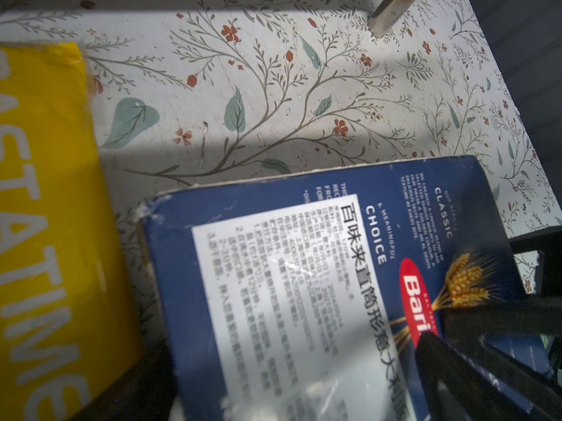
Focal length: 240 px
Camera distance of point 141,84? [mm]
144
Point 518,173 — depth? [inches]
12.9
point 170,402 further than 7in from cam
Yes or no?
No.
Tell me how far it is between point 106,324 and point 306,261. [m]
0.077
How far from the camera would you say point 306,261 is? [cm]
8.7
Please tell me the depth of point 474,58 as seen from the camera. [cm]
34.5
